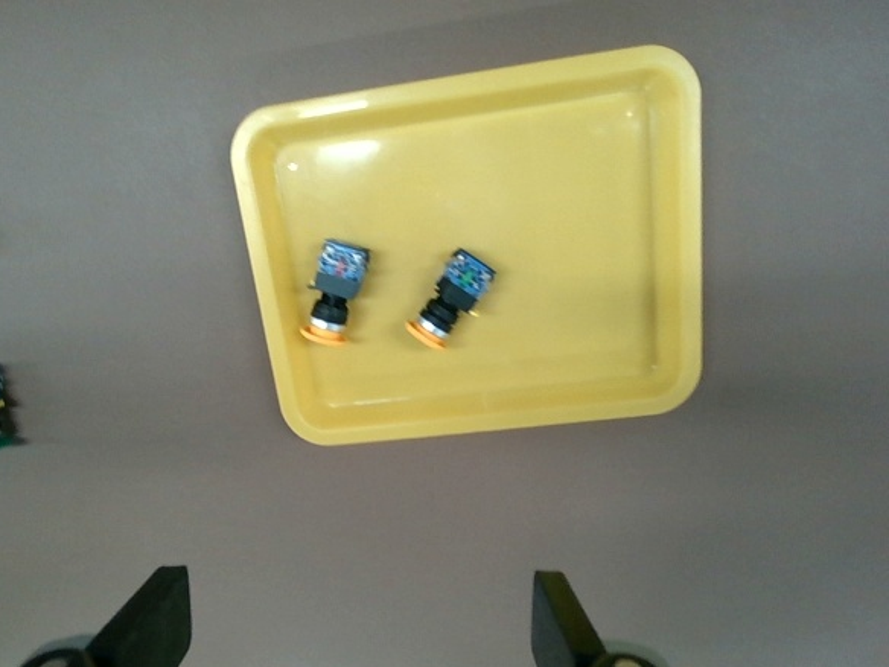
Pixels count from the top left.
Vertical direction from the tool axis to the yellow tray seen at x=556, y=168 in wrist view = up
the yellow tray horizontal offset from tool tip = 128 mm right
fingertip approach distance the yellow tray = 302 mm
